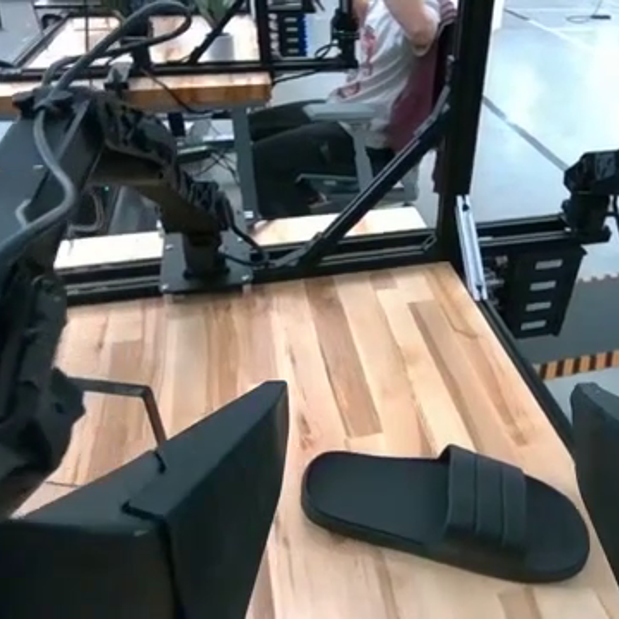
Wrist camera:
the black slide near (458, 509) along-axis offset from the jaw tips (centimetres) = 28.8
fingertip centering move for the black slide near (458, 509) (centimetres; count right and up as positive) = 4.9, -26.0
